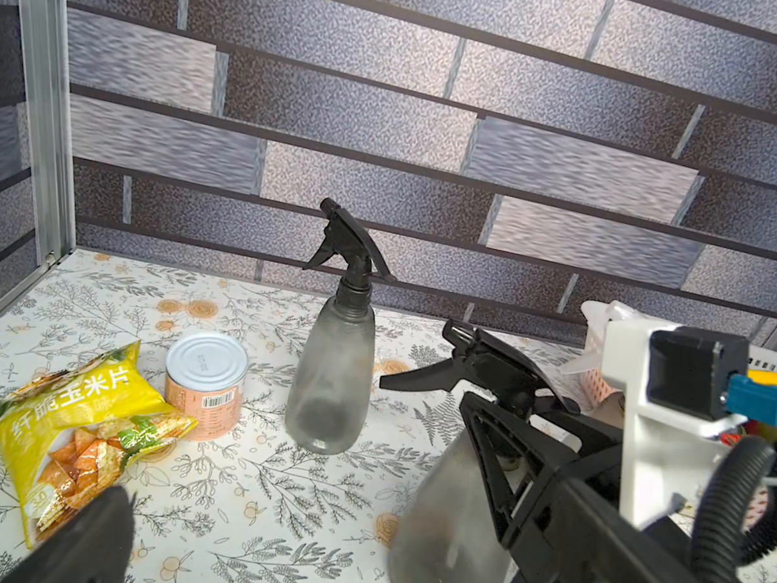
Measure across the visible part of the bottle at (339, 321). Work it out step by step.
Physical size ~ 20.7 cm
Edges: (313, 451), (359, 224)
Apparent size = sqrt((359 - 313)**2 + (451 - 224)**2) = 232 px
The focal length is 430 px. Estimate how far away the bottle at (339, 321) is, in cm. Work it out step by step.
Distance = focal length * physical size / apparent size = 430 * 20.7 / 232 = 38.4 cm
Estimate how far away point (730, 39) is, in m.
0.571
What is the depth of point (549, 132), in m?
0.614
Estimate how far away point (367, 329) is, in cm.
38.9
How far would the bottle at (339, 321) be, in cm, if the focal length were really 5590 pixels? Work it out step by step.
Distance = focal length * physical size / apparent size = 5590 * 20.7 / 232 = 498.8 cm
